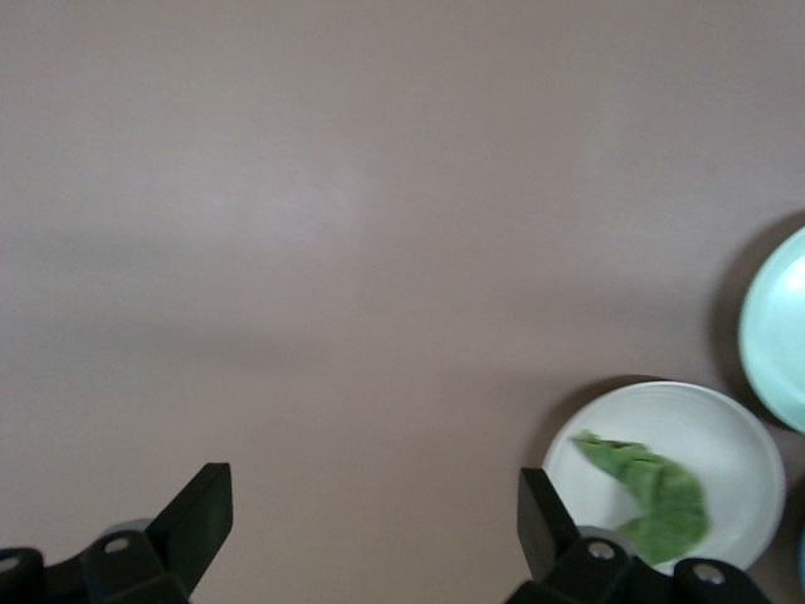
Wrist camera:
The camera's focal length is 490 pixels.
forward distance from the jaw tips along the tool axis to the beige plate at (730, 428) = 24.3 cm
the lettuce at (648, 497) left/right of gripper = Right
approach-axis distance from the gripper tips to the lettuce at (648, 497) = 24.4 cm
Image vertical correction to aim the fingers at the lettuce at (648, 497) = Down
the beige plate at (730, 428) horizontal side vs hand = Right
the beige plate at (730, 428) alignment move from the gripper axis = Right 28.6 cm, down 6.2 cm
